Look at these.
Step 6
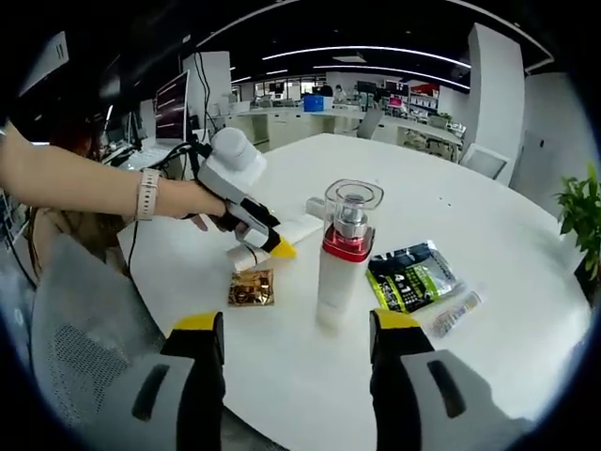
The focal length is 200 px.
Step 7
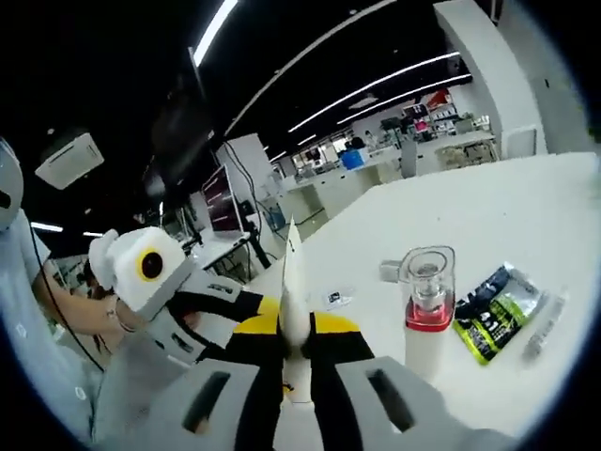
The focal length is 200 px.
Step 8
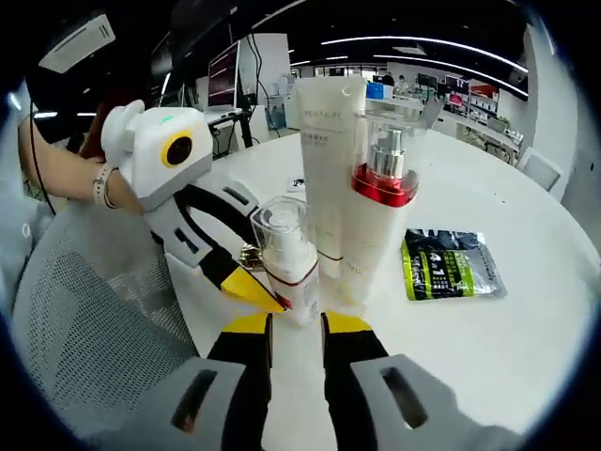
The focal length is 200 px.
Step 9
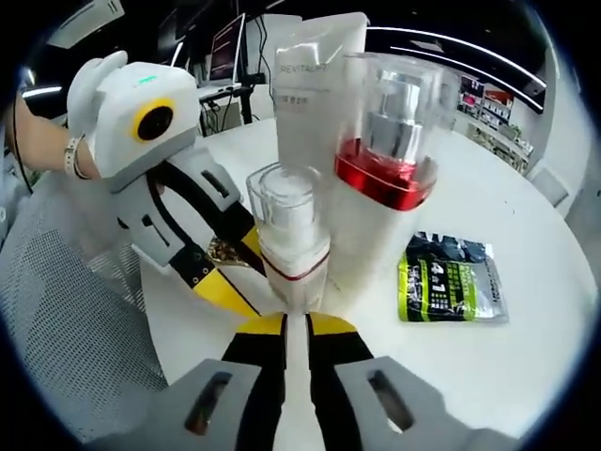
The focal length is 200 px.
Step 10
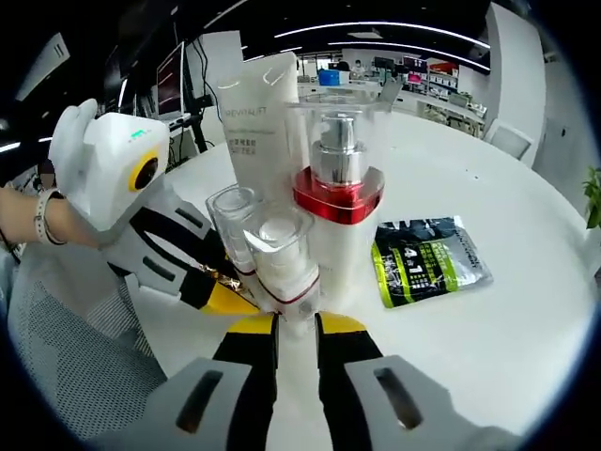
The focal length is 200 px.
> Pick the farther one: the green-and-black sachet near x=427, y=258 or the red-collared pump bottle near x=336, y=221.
The green-and-black sachet.
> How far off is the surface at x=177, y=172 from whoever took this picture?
17.8 inches.
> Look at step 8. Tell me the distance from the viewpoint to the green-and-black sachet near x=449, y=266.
7.3 inches.
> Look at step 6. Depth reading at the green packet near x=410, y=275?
10.1 inches.
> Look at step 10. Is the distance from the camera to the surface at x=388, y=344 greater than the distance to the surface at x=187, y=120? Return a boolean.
False
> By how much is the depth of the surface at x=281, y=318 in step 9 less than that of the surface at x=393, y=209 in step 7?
21.7 inches.
